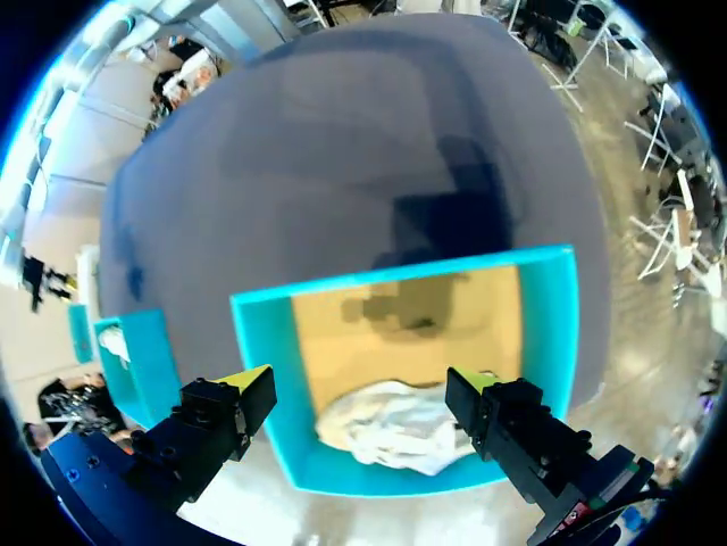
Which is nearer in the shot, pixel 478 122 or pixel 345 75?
pixel 478 122

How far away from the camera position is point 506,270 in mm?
312

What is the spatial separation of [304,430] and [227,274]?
31.2cm

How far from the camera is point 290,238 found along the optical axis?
0.379 metres

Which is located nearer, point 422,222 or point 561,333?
point 561,333

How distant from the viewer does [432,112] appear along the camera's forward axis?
12.78 inches

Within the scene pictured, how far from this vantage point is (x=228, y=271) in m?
0.407

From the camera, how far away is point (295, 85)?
37.1 cm

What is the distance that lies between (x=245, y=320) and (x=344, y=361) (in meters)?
0.175

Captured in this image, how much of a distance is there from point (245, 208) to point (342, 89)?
0.295 metres

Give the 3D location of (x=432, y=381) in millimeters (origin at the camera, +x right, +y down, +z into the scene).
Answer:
(110, 160, 338)

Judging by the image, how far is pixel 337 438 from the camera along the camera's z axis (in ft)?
0.974

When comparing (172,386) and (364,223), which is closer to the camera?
(364,223)

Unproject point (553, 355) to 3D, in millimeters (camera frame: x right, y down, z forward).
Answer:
(235, 93, 212)

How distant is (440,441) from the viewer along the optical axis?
0.770 feet

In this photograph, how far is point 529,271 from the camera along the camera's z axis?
0.890 ft

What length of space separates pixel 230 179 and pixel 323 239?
0.824 ft

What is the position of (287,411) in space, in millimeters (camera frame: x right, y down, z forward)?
(-105, 189, 295)

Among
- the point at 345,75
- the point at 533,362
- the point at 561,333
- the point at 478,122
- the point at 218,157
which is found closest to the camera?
the point at 561,333

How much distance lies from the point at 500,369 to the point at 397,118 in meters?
0.442

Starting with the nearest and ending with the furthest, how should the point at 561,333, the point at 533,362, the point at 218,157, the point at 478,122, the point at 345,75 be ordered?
1. the point at 561,333
2. the point at 533,362
3. the point at 478,122
4. the point at 345,75
5. the point at 218,157

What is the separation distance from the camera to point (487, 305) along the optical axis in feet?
1.048

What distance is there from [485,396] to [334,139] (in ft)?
1.351
